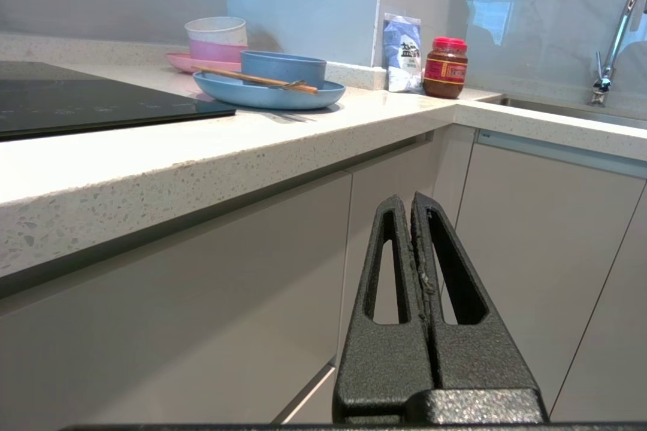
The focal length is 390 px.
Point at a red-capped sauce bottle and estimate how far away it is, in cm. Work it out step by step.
Location: (443, 78)
Endpoints: (426, 64), (466, 71)
Size in the image = √((466 - 426)² + (71 - 64)²) = 41 px
Physical size ≈ 8.8 cm
Depth = focal length × physical size / size in the image = 390 × 8.8 / 41 = 83.7 cm
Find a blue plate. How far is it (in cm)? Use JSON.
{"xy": [227, 88], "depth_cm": 46.8}
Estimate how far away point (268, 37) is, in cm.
96.9
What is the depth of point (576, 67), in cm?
121.7
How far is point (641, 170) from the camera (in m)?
0.684
